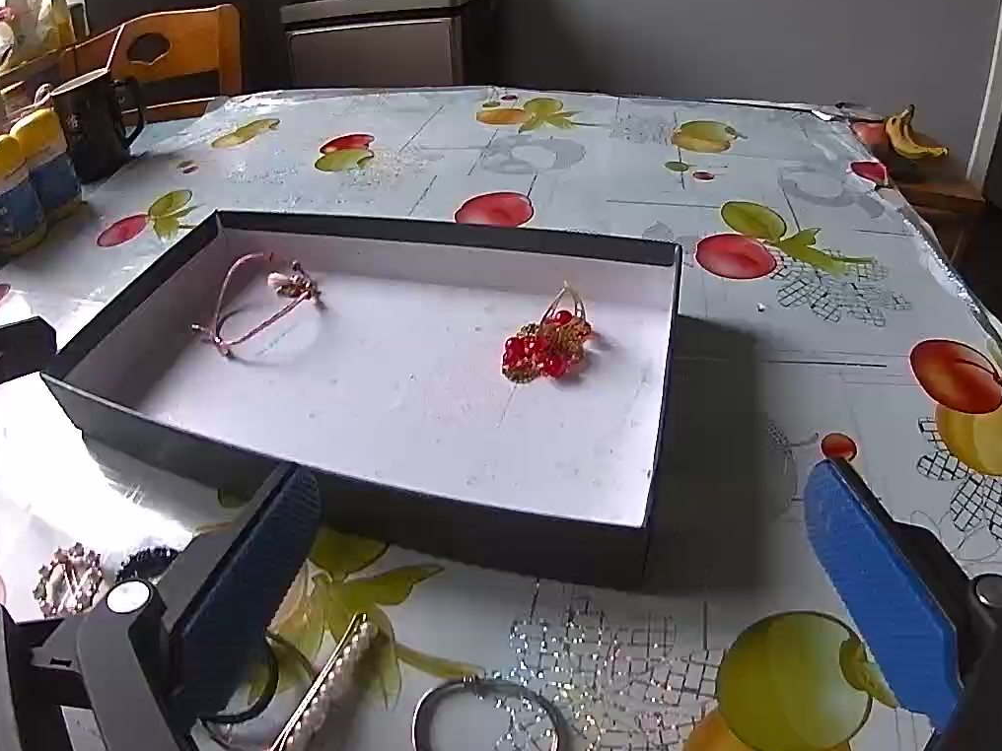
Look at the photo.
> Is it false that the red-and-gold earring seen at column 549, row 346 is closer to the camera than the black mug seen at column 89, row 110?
no
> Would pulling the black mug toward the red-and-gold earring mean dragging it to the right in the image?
yes
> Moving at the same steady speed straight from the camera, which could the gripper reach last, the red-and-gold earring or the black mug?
the black mug
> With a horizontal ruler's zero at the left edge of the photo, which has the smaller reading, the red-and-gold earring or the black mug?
the black mug
